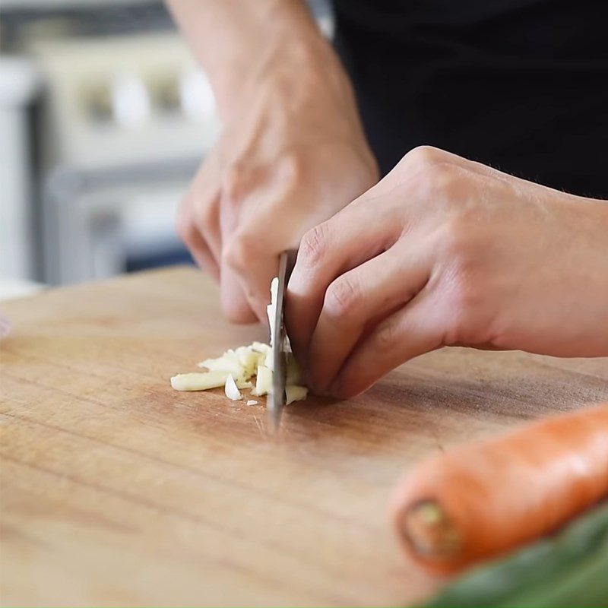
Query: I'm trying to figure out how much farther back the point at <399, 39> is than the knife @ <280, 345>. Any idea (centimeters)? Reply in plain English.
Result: Looks like 33.5 cm.
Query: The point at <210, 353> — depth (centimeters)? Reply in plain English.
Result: The depth is 87.8 cm.
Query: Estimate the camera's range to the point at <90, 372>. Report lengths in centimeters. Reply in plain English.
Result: 82.7 cm or so.
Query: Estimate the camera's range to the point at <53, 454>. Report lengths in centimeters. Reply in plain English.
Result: It's roughly 70.5 cm from the lens.
